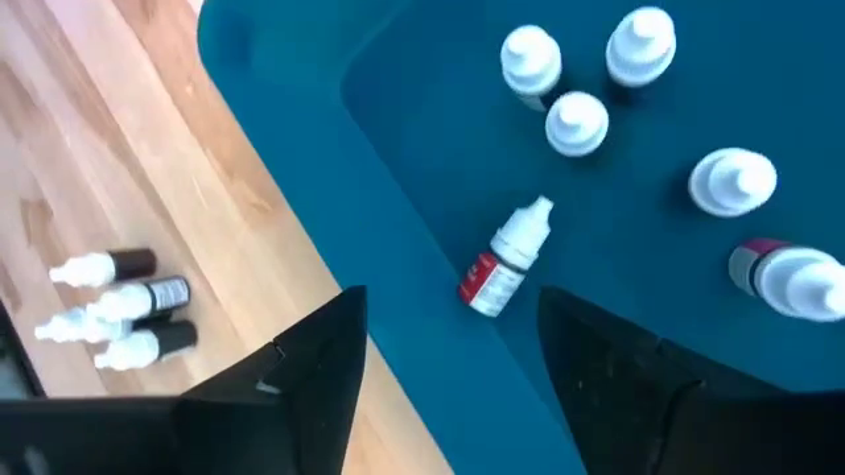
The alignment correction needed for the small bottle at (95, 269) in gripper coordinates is 0.179 m left and 0.038 m down.
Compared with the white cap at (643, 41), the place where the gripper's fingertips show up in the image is lower.
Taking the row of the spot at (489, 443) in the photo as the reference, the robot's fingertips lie above it.
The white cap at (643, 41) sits 0.093 m from the gripper's fingertips.
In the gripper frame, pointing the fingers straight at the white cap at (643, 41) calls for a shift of 0.054 m right and 0.065 m up.
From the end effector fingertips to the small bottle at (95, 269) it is 0.211 m.
